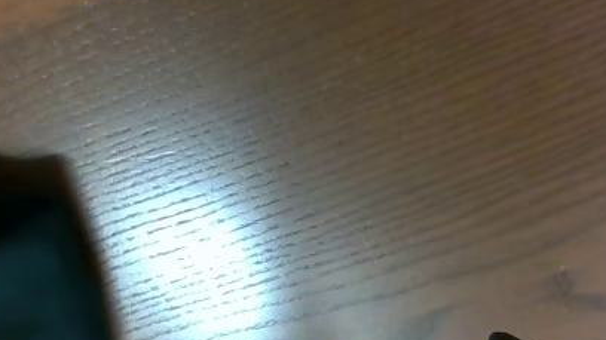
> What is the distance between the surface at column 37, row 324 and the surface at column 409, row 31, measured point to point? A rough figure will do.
20 centimeters.
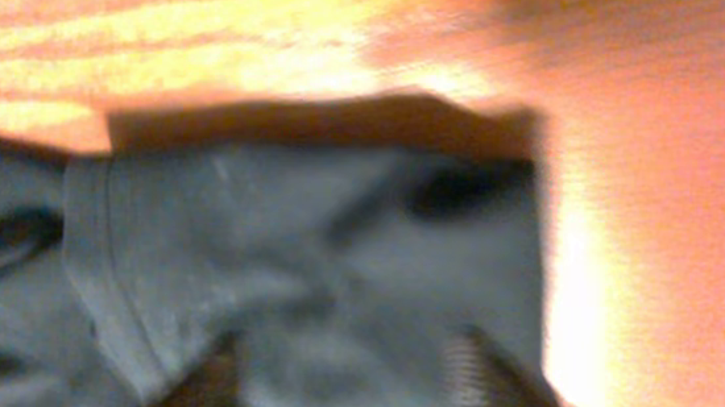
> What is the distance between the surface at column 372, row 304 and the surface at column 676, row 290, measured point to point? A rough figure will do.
11 centimeters.
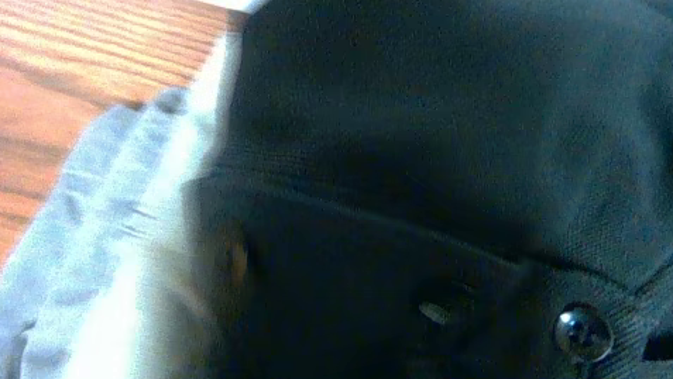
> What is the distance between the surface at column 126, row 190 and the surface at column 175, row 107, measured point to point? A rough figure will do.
5 centimeters.
